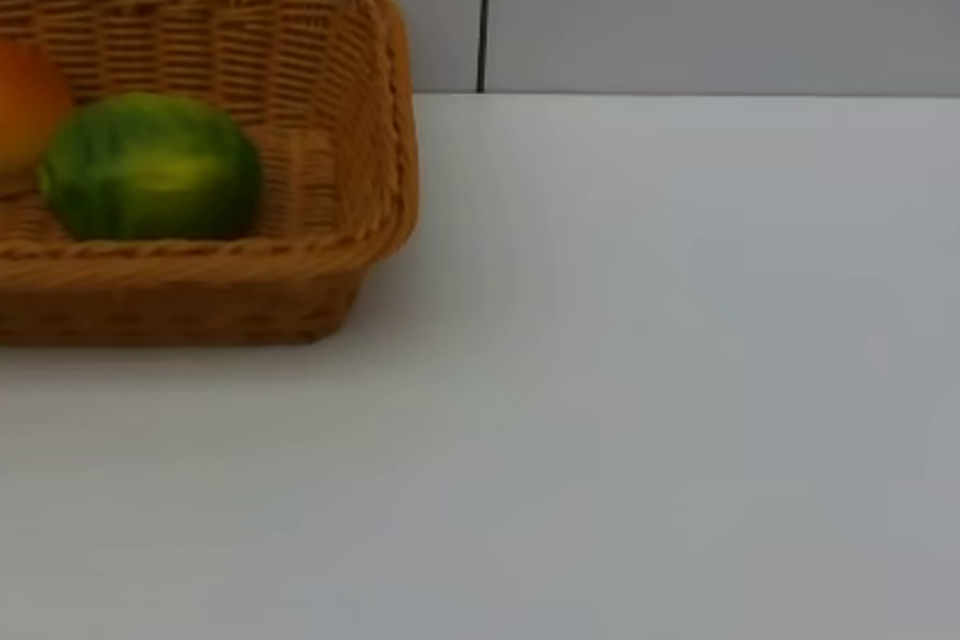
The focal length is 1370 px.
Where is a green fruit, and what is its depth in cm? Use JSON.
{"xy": [138, 168], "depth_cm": 52.0}
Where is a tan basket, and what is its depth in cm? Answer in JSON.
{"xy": [300, 56], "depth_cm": 63.0}
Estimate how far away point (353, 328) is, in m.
0.56
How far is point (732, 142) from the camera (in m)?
0.66
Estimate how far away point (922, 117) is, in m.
0.67
